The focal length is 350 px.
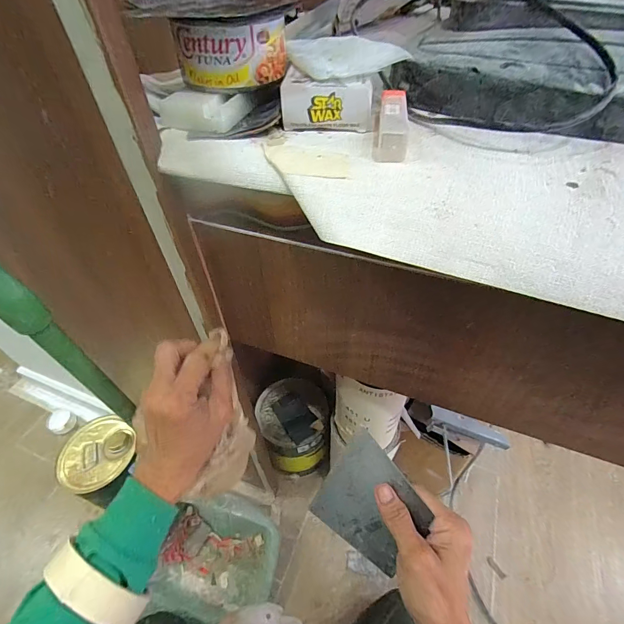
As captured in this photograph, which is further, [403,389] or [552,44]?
[403,389]

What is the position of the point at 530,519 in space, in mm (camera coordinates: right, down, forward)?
(497, 471, 802)

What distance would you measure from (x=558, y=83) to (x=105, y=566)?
18.64 inches

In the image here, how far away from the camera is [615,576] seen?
73.2 centimetres

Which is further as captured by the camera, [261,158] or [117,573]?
[117,573]

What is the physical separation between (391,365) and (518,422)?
0.129 metres

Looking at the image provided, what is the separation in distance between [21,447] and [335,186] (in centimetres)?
117.5

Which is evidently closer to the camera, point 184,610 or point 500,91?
point 500,91

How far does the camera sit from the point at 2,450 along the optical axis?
3.135ft

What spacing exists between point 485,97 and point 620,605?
99.4 cm

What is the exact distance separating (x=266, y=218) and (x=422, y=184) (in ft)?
0.424

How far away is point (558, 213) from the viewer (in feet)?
0.594

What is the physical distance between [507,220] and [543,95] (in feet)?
0.372

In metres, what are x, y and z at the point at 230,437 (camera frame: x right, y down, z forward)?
(-0.092, 0.140, 0.394)

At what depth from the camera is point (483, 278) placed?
7.49 inches

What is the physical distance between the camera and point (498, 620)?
690 millimetres

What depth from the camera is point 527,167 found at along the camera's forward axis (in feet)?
0.688

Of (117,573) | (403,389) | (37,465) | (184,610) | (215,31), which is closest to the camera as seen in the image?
(215,31)

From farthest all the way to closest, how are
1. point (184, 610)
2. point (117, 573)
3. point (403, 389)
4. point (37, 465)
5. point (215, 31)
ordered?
point (37, 465), point (184, 610), point (403, 389), point (117, 573), point (215, 31)

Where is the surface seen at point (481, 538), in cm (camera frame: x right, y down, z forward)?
(37.3, 49.8, 77.6)

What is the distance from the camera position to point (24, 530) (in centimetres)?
83.2

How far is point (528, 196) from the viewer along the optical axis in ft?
0.618

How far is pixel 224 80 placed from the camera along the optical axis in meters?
0.253
